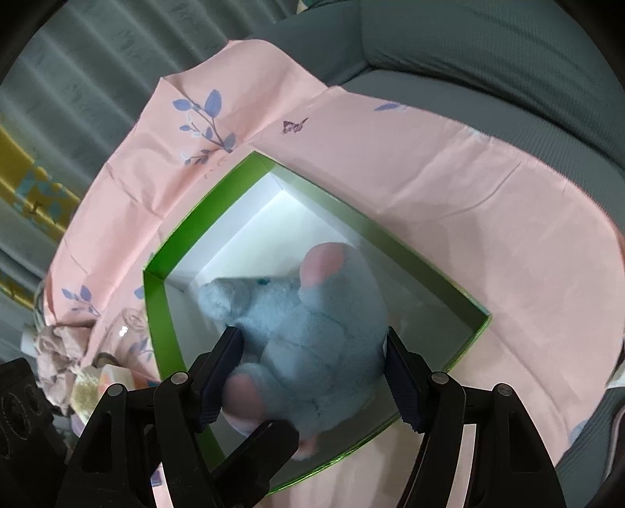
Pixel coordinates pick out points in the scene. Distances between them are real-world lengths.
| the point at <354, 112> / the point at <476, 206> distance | 26.3 centimetres. |
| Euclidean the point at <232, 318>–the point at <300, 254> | 13.9 centimetres. |
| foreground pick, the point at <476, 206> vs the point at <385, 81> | The point at <476, 206>. |
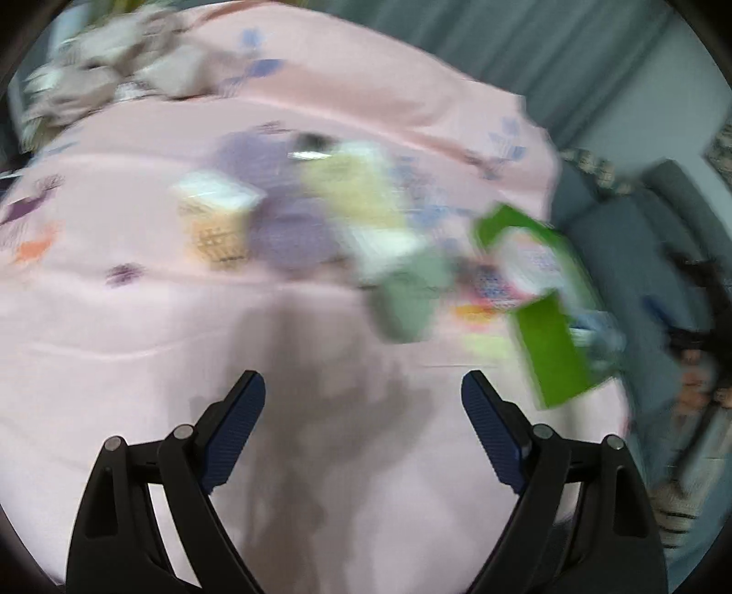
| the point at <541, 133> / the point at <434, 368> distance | 78.4 centimetres. |
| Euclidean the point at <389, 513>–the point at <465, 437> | 9.1 centimetres. |
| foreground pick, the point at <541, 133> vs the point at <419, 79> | The point at <419, 79>. |
